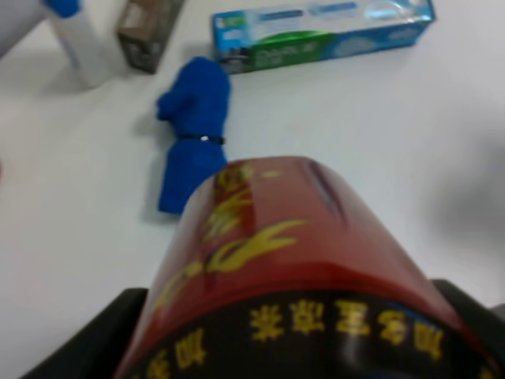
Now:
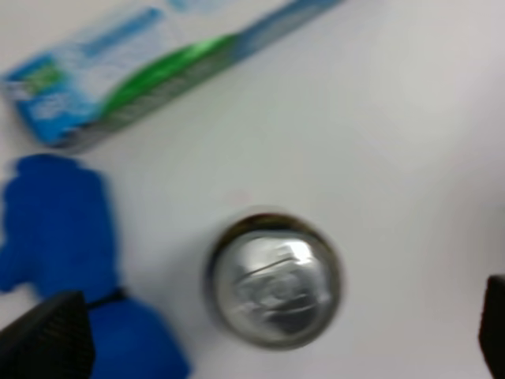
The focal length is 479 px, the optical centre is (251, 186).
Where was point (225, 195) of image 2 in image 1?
[307, 128]
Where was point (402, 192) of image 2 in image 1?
[403, 156]
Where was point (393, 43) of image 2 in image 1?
[418, 83]
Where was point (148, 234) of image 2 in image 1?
[258, 134]
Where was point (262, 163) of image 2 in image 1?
[332, 118]
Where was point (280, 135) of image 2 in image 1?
[346, 107]
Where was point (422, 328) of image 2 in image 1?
[395, 229]
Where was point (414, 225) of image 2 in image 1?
[405, 175]
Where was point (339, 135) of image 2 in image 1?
[378, 117]
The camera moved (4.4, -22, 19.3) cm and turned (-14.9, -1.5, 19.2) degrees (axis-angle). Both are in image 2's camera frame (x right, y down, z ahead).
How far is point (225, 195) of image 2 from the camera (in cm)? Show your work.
Match in image 1: (307, 128)
Lens distortion: small
With the camera's turn undone = (307, 128) rotated by (14.9, 1.5, -19.2) degrees = (278, -23)
Parallax in y = -23 − 195 = -218 px
Pixels from centre = -23 − 186 = -209 px
Depth = (focal length × move down − pixels from centre × move ahead) ÷ parallax = (479 × (-22) − (-209) × 19.3) ÷ (-218) = (-10538 − (-4033.7)) ÷ (-218) = -6504.3 ÷ (-218) = 29.8 cm
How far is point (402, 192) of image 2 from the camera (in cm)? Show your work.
Match in image 1: (403, 156)
Lens distortion: small
With the camera's turn undone = (403, 156) rotated by (14.9, 1.5, -19.2) degrees = (386, -28)
Parallax in y = -28 − 192 = -220 px
Pixels from centre = -28 − 186 = -214 px
Depth = (focal length × move down − pixels from centre × move ahead) ÷ parallax = (479 × (-22) − (-214) × 19.3) ÷ (-220) = (-10538 − (-4130.2)) ÷ (-220) = -6407.8 ÷ (-220) = 29.1 cm
